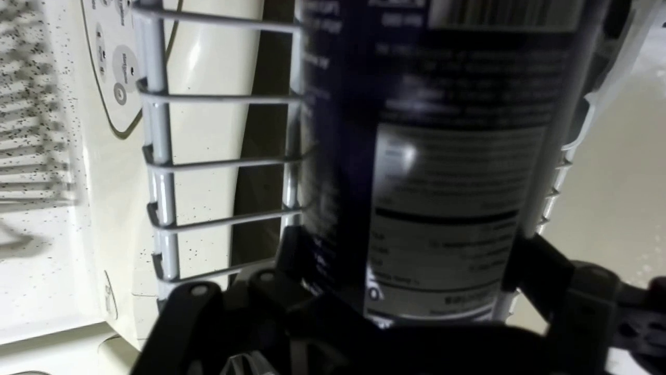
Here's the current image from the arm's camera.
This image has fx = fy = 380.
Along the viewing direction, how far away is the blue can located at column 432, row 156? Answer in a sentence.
The depth of the blue can located at column 432, row 156 is 10.5 centimeters.
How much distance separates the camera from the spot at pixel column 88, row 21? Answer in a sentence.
From the lens, the spot at pixel column 88, row 21 is about 31.9 centimeters away.
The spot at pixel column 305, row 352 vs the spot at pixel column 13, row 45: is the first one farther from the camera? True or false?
false
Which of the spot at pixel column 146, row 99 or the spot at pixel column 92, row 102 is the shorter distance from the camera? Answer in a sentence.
When the spot at pixel column 146, row 99 and the spot at pixel column 92, row 102 are compared by distance to the camera, the closer is the spot at pixel column 146, row 99.
